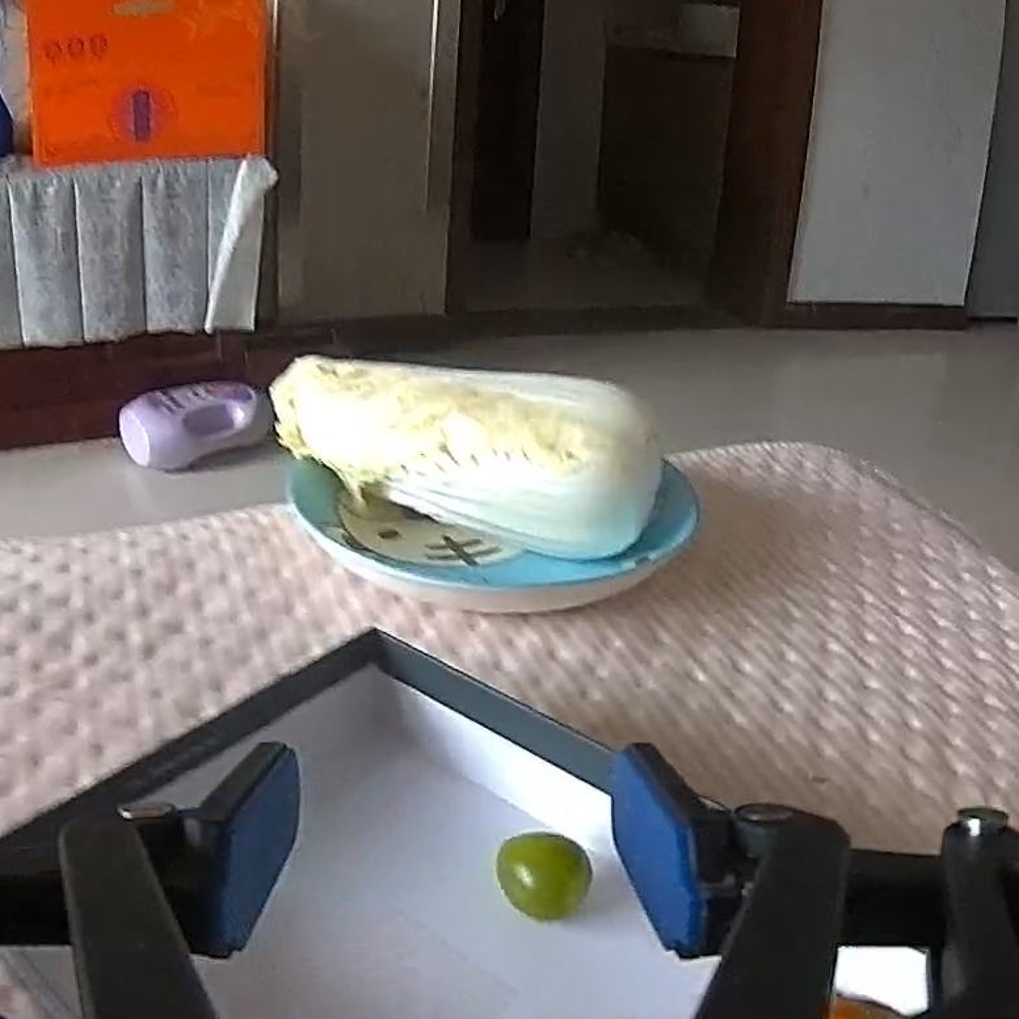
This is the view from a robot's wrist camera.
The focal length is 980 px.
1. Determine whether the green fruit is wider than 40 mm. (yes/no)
no
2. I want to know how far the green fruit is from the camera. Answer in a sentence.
That's 276 mm.
